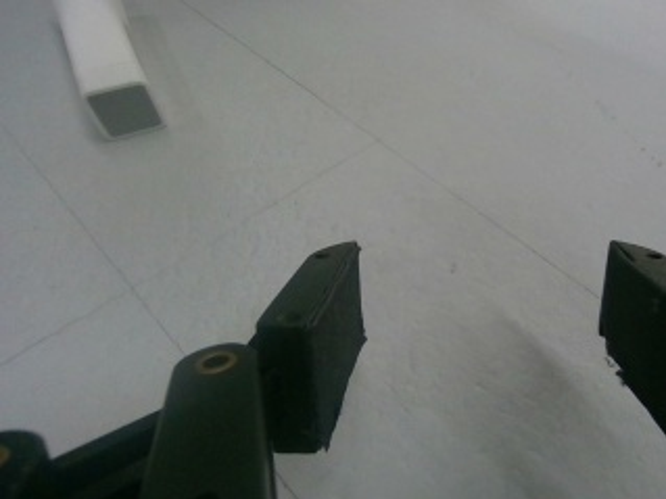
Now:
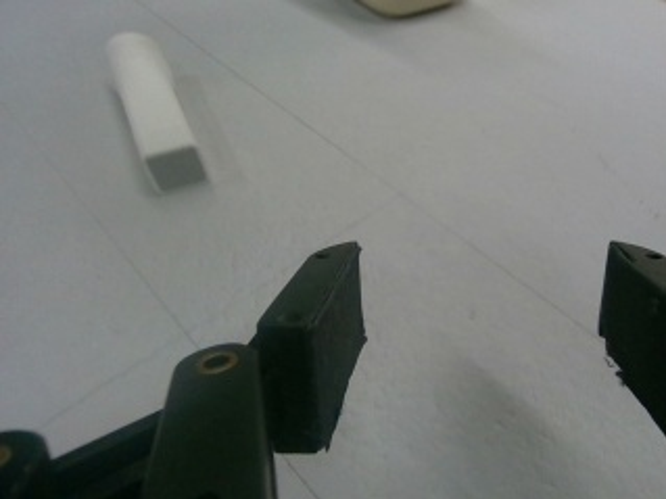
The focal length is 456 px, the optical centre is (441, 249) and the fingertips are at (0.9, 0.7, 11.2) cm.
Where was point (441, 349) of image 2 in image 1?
[417, 305]
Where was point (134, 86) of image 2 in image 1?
[75, 11]
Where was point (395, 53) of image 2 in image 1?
out of view
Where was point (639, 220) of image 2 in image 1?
[640, 168]
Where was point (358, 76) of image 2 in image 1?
[333, 16]
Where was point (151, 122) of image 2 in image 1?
[93, 53]
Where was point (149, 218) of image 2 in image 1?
[95, 164]
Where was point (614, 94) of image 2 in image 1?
[615, 37]
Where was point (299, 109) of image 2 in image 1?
[267, 50]
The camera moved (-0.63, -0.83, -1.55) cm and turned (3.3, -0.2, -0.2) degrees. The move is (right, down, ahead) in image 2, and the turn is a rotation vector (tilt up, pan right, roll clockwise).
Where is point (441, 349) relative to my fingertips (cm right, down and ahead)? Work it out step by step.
Match in image 1: (417, 305)
Lens distortion: small
Corrected for the turn = (417, 305) rotated by (-3.3, 0.2, 0.2) degrees = (418, 332)
Parallax in x = 418 - 441 = -23 px
Pixels from centre = 418 - 441 = -23 px
Depth = (focal length · move right - pixels from centre · move ahead) / parallax = (456 · (-0.63) - (-23) · (-1.55)) / (-23) = (-287.28 - 35.65) / (-23) = -322.93 / (-23) = 14.0 cm
Right of the camera = (x - centre x) · depth / focal length = (441 - 441) · 14.0 / 456 = 0.0 cm
Down from the camera = (y - centre y) · depth / focal length = (349 - 249) · 14.0 / 456 = 3.1 cm
Offset = (right, down, depth) - fingertips = (0.0, 3.1, 14.0) - (0.9, 0.7, 11.2) = (-0.9, 2.4, 2.8) cm
Would closing now pinch that exact spot? no
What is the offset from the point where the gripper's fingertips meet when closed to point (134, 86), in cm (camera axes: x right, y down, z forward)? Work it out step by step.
Match in image 1: (75, 11)
Lens distortion: small
Corrected for the turn = (75, 11) rotated by (-3.3, 0.2, 0.2) degrees = (88, 43)
Parallax in x = 88 - 134 = -46 px
Pixels from centre = 88 - 441 = -353 px
Depth = (focal length · move right - pixels from centre · move ahead) / parallax = (456 · (-0.63) - (-353) · (-1.55)) / (-46) = (-287.28 - 547.15) / (-46) = -834.43 / (-46) = 18.1 cm
Right of the camera ≈ -12.3 cm
Down from the camera ≈ -6.6 cm
Offset = (right, down, depth) - fingertips = (-12.3, -6.6, 18.1) - (0.9, 0.7, 11.2) = (-13.2, -7.3, 6.9) cm
Would closing now pinch that exact spot? no
